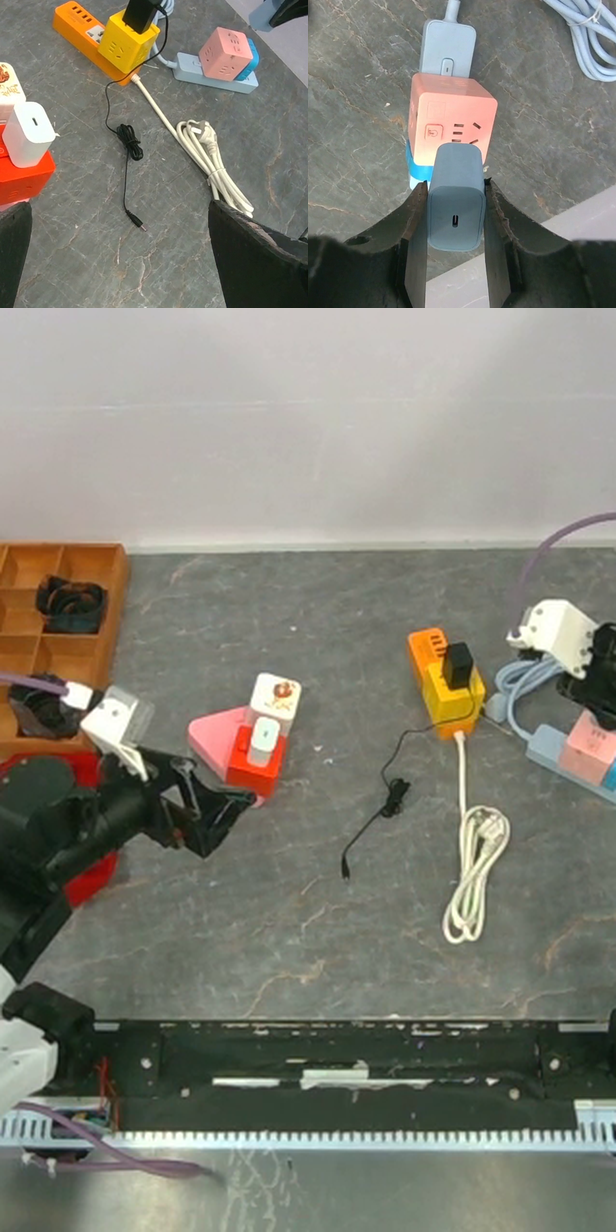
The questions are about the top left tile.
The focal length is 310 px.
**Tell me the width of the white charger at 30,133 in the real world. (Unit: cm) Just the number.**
4.5

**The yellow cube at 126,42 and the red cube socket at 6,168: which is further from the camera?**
yellow cube

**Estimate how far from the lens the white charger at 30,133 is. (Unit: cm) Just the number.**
24.9

